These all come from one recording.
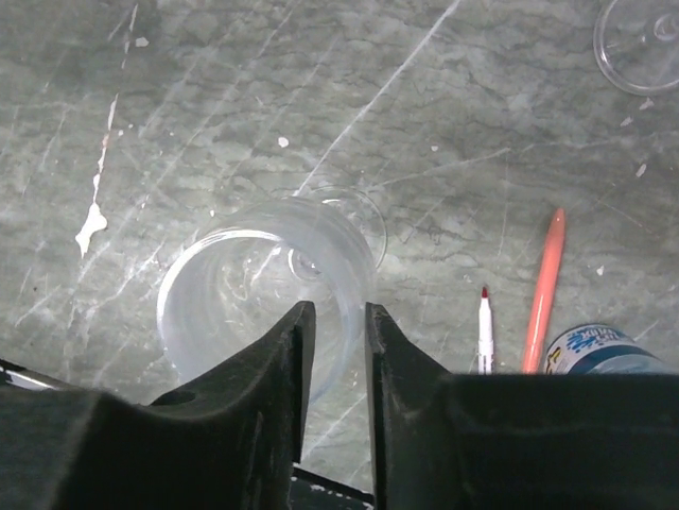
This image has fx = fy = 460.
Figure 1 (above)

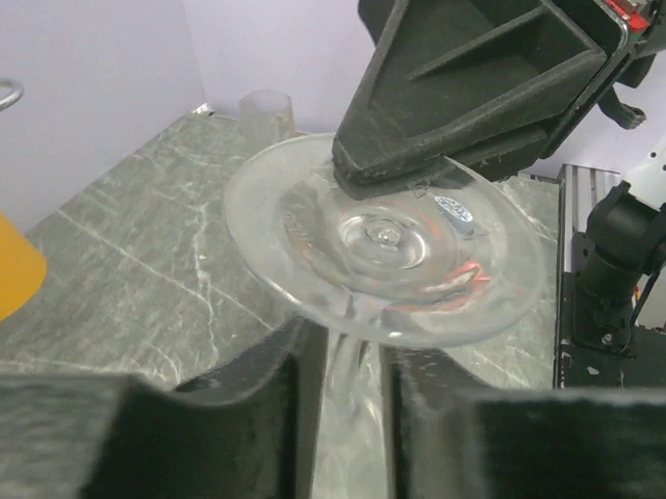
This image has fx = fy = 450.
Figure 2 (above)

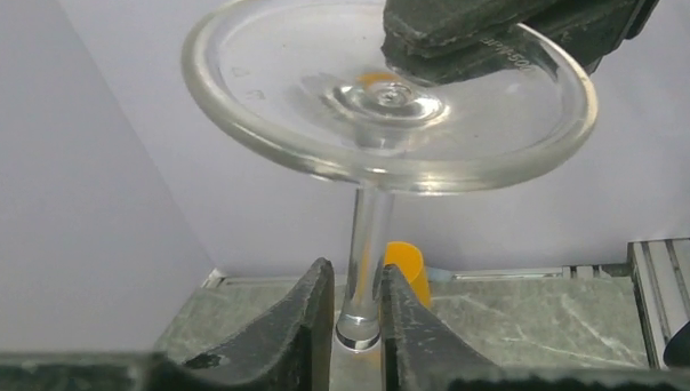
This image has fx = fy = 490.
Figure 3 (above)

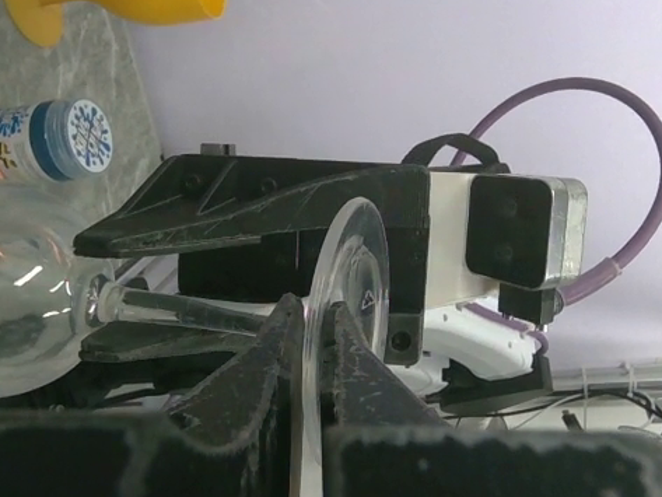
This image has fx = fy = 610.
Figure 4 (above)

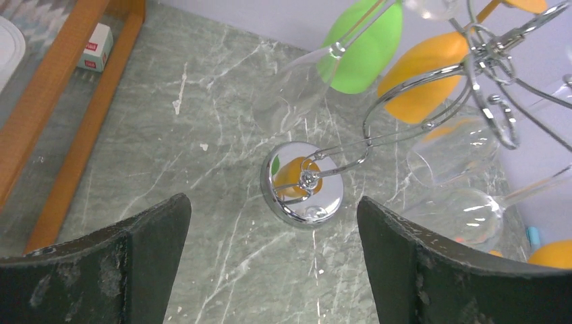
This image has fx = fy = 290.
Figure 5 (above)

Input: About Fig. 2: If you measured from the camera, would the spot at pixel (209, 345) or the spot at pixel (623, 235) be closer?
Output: the spot at pixel (623, 235)
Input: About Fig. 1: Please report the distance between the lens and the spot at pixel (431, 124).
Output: 11.3 in
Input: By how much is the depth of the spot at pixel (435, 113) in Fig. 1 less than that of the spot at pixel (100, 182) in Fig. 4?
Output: 12.6 in
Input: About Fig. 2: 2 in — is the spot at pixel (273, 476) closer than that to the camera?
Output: no
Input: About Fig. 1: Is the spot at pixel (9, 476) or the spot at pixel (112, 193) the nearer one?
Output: the spot at pixel (9, 476)
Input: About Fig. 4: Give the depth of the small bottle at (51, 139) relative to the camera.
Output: 17.8 in
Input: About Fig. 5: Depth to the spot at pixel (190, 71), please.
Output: 19.0 in
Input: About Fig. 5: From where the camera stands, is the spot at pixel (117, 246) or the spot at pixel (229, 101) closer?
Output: the spot at pixel (117, 246)
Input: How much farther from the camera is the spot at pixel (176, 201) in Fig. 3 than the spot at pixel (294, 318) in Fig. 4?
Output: 29.4 in
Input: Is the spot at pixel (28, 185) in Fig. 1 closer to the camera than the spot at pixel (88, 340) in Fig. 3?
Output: yes
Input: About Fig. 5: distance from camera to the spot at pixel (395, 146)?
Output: 24.6 in
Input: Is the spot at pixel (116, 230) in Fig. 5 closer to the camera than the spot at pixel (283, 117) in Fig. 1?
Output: yes
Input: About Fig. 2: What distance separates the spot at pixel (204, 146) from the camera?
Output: 31.7 in
